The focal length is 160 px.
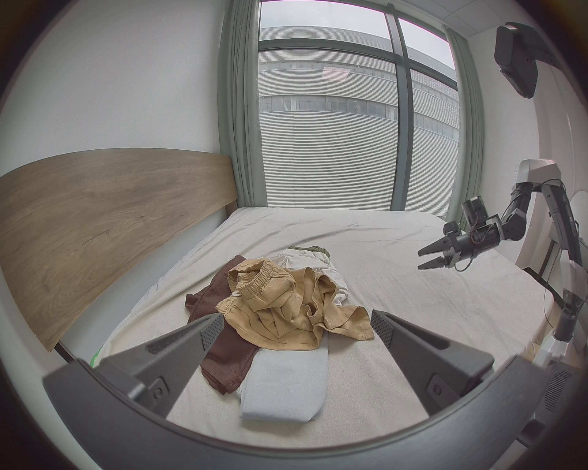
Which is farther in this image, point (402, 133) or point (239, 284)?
point (402, 133)

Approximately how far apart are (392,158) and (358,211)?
2.363 ft

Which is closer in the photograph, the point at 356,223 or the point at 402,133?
the point at 356,223

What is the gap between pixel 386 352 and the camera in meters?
0.276

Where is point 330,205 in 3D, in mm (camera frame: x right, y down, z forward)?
(355, -298, 1520)

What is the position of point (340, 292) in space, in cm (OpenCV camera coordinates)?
(13.6, 16.7, 44.2)

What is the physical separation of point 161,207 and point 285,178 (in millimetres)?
1101

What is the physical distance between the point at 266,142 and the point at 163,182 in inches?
41.35

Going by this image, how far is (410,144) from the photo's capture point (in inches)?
45.80

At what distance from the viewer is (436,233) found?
867mm

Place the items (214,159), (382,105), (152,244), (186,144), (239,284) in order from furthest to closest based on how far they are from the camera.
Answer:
(382,105)
(214,159)
(186,144)
(152,244)
(239,284)

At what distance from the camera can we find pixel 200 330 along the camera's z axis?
69 mm

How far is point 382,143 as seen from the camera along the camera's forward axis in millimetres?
1297

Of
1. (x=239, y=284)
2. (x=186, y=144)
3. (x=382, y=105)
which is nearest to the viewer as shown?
(x=239, y=284)

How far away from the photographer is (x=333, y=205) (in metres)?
1.522

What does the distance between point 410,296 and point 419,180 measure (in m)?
1.475

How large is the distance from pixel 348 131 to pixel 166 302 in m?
1.722

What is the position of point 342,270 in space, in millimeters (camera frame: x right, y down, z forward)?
(180, 131, 571)

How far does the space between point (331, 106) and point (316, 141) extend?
37.3cm

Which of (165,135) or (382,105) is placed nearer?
(165,135)

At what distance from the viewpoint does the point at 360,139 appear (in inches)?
50.83

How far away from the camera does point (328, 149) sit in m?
1.340

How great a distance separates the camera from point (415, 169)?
1.272 meters
